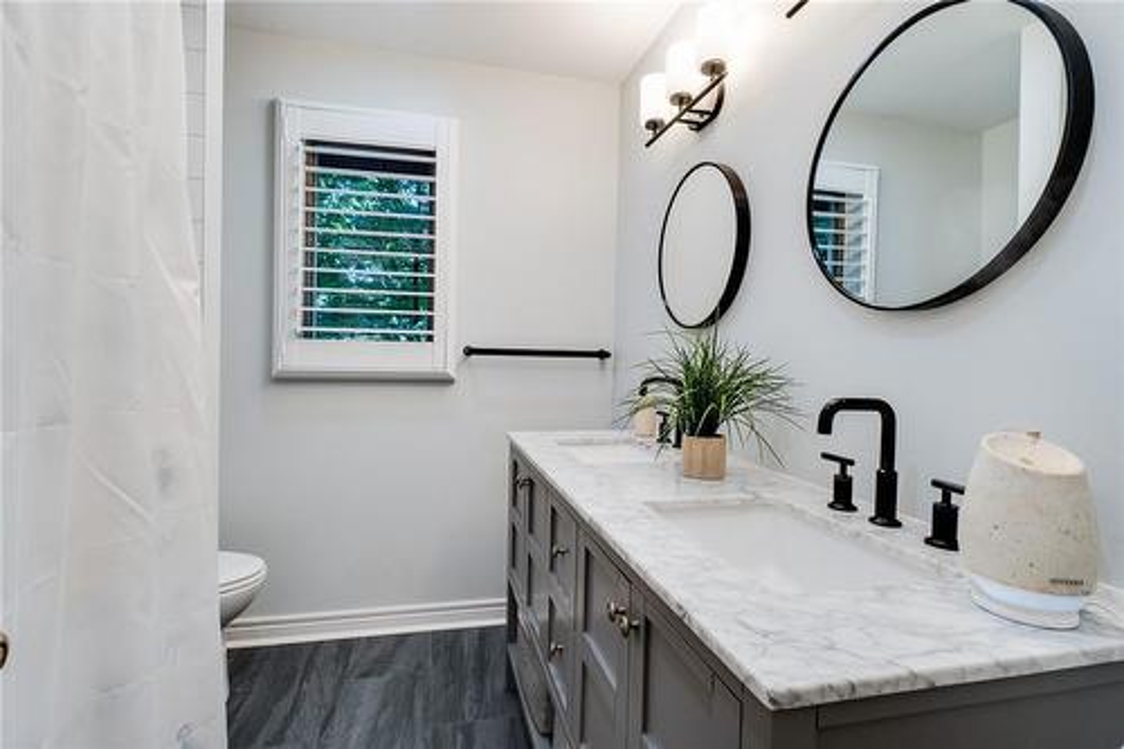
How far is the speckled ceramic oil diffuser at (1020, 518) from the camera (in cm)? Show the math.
Opposite edges: (1029, 431), (1029, 625)
Physical size ≈ 21.0 cm
Size in the image = 625 − 431 = 194 px
Focal length ≈ 570 px
Distance = focal length × physical size ÷ size in the image = 570 × 21.0 ÷ 194 = 61.7 cm
